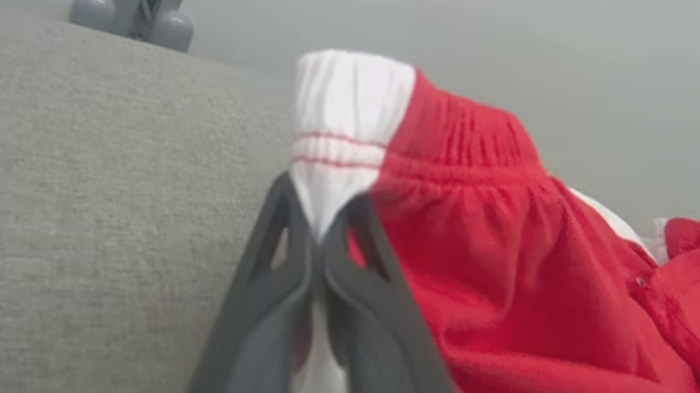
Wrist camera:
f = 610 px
the spot at 47,4/the spot at 251,66 closer to camera: the spot at 47,4
the spot at 142,123 camera range: 25 cm
camera depth of the spot at 157,265: 20 cm
closest to lens, the spot at 139,32 or the spot at 576,64: the spot at 139,32
lens-to-spot at 532,14 distance: 66 cm
Euclidean distance the spot at 47,4 to the spot at 139,32: 9 cm
